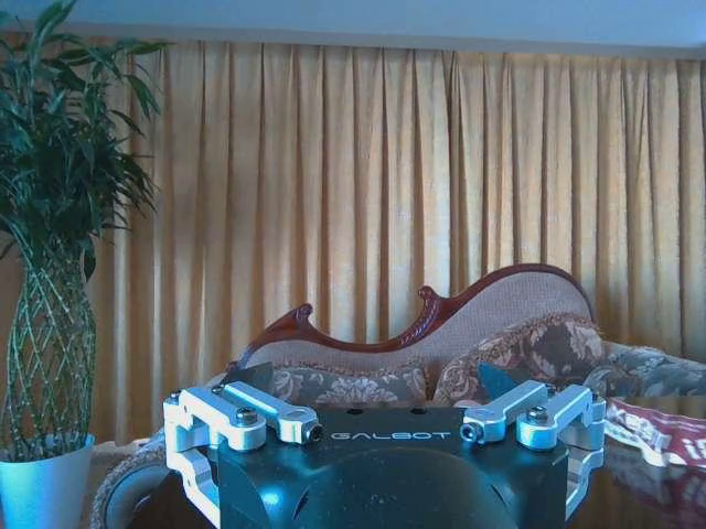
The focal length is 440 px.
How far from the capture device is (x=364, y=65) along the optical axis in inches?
99.44

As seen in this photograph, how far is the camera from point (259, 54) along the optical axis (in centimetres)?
247.8

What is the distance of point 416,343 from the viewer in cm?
199.3

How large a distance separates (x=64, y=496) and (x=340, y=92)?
7.694 feet

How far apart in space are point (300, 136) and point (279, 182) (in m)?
0.294

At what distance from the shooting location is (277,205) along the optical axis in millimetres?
2491

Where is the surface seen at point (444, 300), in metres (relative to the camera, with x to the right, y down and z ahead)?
(0.416, 0.144, 2.045)

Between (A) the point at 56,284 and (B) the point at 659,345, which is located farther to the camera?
(B) the point at 659,345

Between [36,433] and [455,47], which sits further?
[455,47]

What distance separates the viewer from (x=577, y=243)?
2.644 meters

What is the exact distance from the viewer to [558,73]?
2.645 m

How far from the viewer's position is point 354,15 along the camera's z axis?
212.3cm

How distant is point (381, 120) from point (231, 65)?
911mm

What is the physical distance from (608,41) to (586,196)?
2.807ft

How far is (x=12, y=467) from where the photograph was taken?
5.266 feet

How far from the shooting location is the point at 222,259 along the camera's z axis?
2471 millimetres

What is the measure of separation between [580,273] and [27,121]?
9.397 ft

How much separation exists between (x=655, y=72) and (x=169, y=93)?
294.9 cm

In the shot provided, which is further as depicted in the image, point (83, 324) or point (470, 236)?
point (470, 236)

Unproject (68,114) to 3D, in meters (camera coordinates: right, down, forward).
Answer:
(-1.198, -0.651, 1.799)

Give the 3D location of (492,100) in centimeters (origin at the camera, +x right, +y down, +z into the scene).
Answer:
(82.8, -102.1, 261.4)
